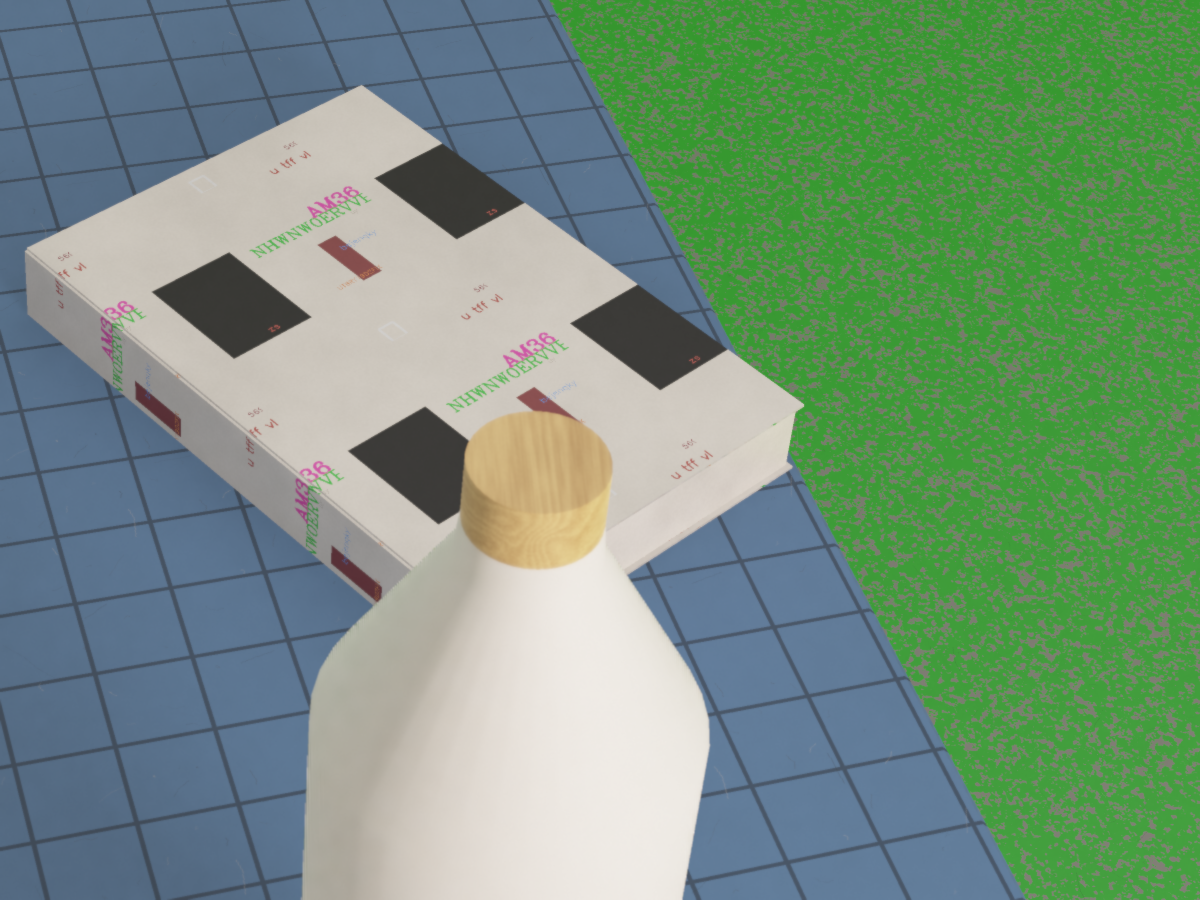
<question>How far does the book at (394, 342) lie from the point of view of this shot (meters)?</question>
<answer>The distance between the camera and the book at (394, 342) comes out to 1.057 metres.</answer>
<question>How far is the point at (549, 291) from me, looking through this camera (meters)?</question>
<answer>The z-distance from the camera to the point at (549, 291) is 1.085 metres.</answer>
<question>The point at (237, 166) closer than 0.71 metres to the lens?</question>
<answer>no</answer>
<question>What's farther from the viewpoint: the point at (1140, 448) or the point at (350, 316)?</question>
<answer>Of the point at (1140, 448) and the point at (350, 316), the camera is farther from the point at (1140, 448).</answer>
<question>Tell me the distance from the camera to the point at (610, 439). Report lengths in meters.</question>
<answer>The distance between the camera and the point at (610, 439) comes out to 1.032 metres.</answer>
